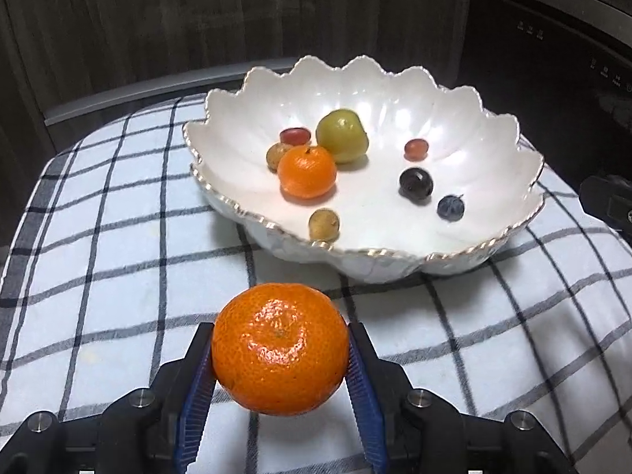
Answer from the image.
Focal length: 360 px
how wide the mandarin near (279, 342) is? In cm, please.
It measures about 4.1 cm.
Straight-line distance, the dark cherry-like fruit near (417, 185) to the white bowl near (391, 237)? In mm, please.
It comes to 51 mm.
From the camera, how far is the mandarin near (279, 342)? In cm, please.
9.6 cm.
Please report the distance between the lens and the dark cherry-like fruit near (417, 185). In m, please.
Estimated at 0.264 m.
